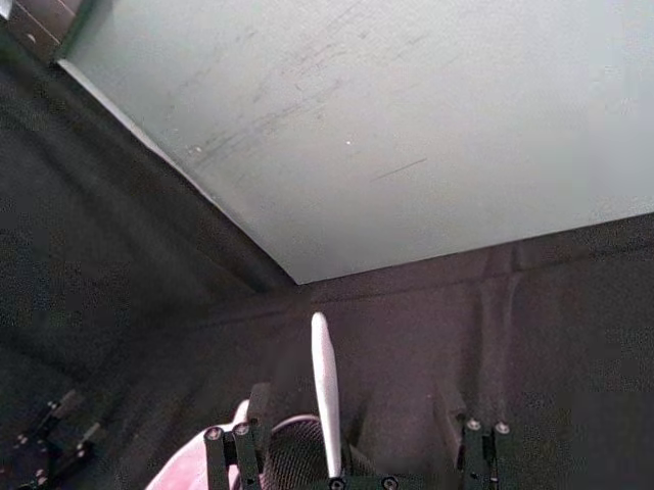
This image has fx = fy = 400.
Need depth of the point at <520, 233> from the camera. 76.9 centimetres
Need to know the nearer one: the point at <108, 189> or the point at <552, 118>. The point at <552, 118>
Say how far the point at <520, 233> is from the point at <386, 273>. 43.9 centimetres
